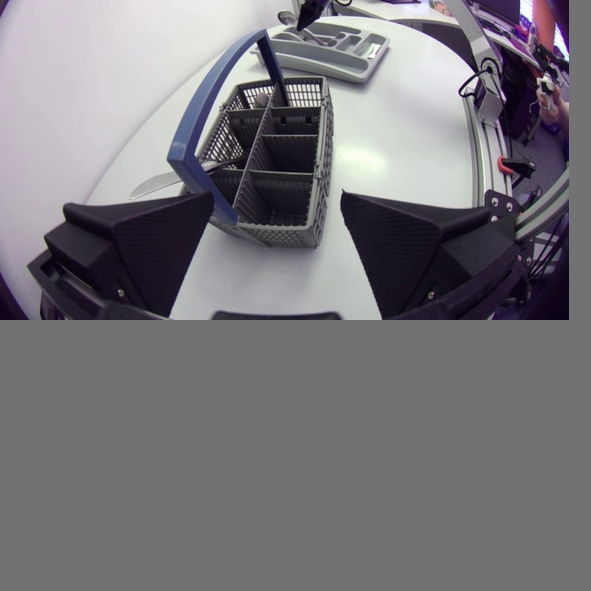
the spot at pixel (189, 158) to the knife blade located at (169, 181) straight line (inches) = 3.0
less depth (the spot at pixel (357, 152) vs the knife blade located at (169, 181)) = knife blade located at (169, 181)
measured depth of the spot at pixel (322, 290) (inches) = 8.0
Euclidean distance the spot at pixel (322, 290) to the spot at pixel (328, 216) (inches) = 4.2
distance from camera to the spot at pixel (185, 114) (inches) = 5.2
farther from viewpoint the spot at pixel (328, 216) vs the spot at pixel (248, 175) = spot at pixel (328, 216)
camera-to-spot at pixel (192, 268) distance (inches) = 10.2
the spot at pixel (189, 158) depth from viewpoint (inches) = 4.7
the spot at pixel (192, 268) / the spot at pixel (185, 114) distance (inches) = 10.3
